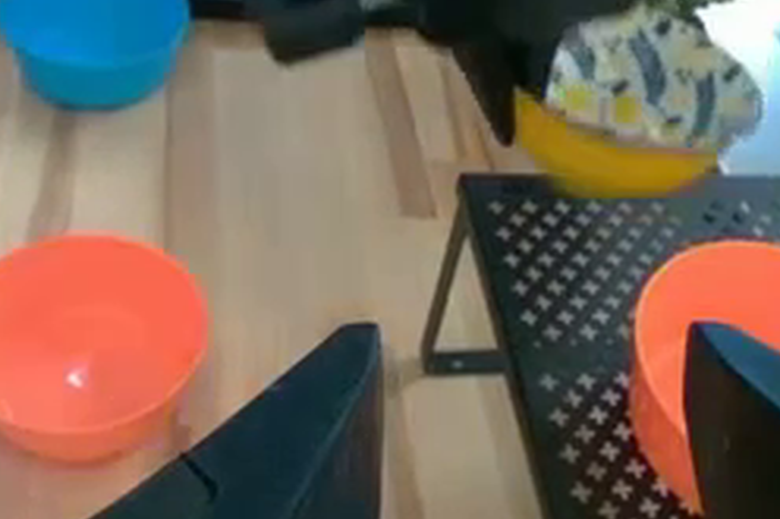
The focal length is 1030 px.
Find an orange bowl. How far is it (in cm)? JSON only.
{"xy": [77, 322], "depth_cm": 52.6}
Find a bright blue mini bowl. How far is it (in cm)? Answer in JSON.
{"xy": [92, 11], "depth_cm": 69.6}
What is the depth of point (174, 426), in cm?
50.9
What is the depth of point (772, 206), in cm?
50.5
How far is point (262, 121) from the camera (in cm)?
68.4
